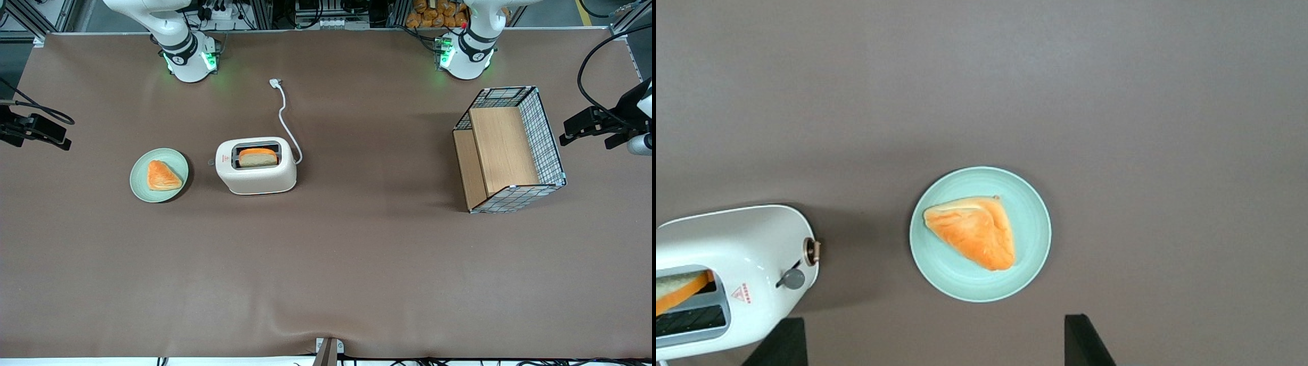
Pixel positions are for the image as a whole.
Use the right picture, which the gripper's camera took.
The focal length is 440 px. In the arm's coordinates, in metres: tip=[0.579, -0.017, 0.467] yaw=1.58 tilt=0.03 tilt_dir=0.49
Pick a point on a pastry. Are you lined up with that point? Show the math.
Pastry: pixel (973, 232)
Spot straight below the gripper: (956, 147)
Error right in the image ≈ 0.021 m
Error up in the image ≈ -0.110 m
Image right, in the arm's axes = (cos(yaw), sin(yaw)) = (cos(1.58), sin(1.58)) = (-0.009, 1.000)
Image up, in the arm's axes = (-sin(yaw), cos(yaw)) = (-1.000, -0.009)
Move = error right × image right + error up × image up = 0.021 × (-0.009, 1.000) + (-0.110) × (-1.000, -0.009) = (0.110, 0.022) m
Target = tip + move = (0.579, -0.017) + (0.110, 0.022) = (0.689, 0.005) m
Length of the move = √(0.110² + 0.022²) = 0.112 m
Lined up (within 0.02 m)? 0.112 ≥ 0.02, so no
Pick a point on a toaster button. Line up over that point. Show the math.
Toaster button: pixel (792, 279)
Spot straight below the gripper: (956, 147)
Error right in the image ≈ -0.191 m
Error up in the image ≈ -0.131 m
Image right, in the arm's axes = (cos(yaw), sin(yaw)) = (cos(1.58), sin(1.58)) = (-0.009, 1.000)
Image up, in the arm's axes = (-sin(yaw), cos(yaw)) = (-1.000, -0.009)
Move = error right × image right + error up × image up = -0.191 × (-0.009, 1.000) + (-0.131) × (-1.000, -0.009) = (0.133, -0.190) m
Target = tip + move = (0.579, -0.017) + (0.133, -0.190) = (0.712, -0.207) m
Length of the move = √(0.133² + (-0.190)²) = 0.232 m
Lined up before moving (within 0.02 m)? 0.232 ≥ 0.02, so no
